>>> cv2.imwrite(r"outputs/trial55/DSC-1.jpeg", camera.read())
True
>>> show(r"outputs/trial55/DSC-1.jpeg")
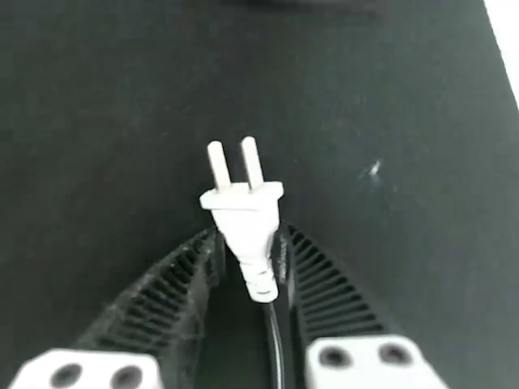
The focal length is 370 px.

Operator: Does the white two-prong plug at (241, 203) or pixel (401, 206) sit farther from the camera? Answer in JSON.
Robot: {"value": "pixel (401, 206)"}
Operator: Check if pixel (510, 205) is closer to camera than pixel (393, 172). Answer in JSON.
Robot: {"value": false}
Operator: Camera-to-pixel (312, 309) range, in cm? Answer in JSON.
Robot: {"value_cm": 9}
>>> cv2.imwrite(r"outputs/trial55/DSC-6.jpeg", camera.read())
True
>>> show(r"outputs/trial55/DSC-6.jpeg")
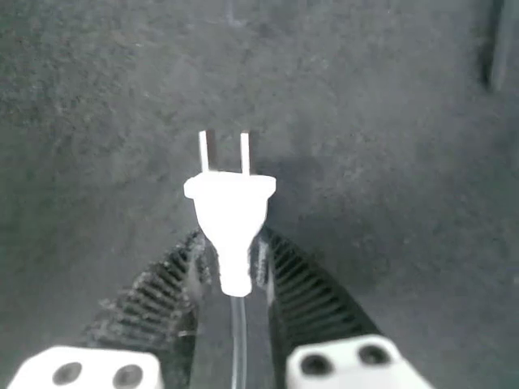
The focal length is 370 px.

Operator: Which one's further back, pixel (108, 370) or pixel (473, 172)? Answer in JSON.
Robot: {"value": "pixel (473, 172)"}
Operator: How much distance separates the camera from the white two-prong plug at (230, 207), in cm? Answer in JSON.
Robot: {"value_cm": 11}
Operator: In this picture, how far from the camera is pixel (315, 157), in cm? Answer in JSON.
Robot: {"value_cm": 13}
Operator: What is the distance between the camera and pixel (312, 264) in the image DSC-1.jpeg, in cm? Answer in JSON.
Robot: {"value_cm": 10}
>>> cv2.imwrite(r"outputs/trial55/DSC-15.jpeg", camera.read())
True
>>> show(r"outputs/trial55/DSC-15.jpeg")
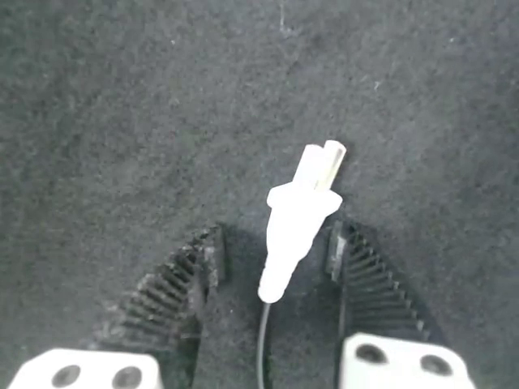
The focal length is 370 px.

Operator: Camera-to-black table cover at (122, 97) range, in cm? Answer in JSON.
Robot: {"value_cm": 11}
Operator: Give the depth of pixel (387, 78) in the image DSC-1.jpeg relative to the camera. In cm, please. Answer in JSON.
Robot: {"value_cm": 17}
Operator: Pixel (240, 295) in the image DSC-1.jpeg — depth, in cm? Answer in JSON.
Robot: {"value_cm": 15}
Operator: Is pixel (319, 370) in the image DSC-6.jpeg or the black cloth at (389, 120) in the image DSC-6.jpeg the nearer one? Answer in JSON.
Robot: {"value": "pixel (319, 370) in the image DSC-6.jpeg"}
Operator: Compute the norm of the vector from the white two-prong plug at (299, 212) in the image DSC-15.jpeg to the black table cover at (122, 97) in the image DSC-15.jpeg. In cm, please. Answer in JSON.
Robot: {"value_cm": 6}
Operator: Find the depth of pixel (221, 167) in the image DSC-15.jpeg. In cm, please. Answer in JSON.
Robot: {"value_cm": 11}
